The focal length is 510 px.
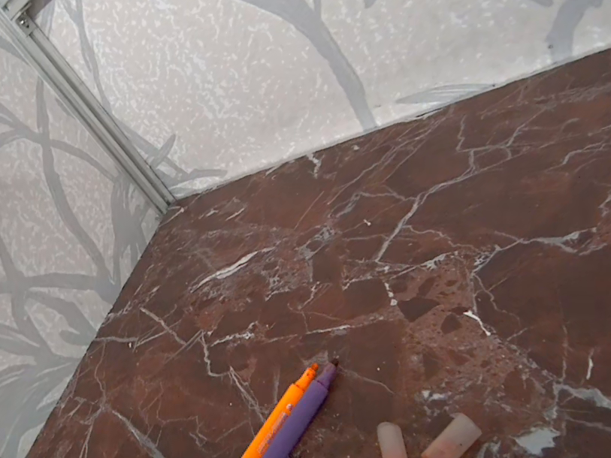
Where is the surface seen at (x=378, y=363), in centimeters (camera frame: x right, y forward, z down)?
(5.1, 42.9, 10.0)

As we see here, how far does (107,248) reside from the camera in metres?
0.801

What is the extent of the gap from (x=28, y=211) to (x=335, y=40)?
19.02 inches

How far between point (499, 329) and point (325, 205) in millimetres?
258

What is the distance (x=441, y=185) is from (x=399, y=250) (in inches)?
3.12

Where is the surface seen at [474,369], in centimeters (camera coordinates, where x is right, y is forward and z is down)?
(10.8, 38.9, 9.1)

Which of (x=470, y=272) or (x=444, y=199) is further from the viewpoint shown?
(x=444, y=199)

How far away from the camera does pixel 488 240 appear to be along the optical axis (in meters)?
0.464

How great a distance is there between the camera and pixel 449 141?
0.584 m

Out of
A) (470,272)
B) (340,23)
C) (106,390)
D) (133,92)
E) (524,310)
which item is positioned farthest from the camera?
(133,92)

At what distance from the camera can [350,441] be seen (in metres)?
0.388

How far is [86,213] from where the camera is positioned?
0.776 meters

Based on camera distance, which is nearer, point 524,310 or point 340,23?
point 524,310

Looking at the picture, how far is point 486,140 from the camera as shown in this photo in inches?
21.76

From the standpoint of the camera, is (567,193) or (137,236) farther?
(137,236)

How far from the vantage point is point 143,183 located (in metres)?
0.867

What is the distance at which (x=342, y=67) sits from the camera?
0.673 m

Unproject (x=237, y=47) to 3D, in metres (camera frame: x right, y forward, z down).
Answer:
(-0.097, 0.686, -0.227)

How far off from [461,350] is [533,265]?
80 mm

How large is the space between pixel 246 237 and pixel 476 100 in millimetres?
288

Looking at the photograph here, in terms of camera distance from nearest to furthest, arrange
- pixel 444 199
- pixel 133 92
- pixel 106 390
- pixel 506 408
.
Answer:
pixel 506 408 → pixel 444 199 → pixel 106 390 → pixel 133 92

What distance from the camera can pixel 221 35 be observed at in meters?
0.676

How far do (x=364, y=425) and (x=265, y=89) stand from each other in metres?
0.464
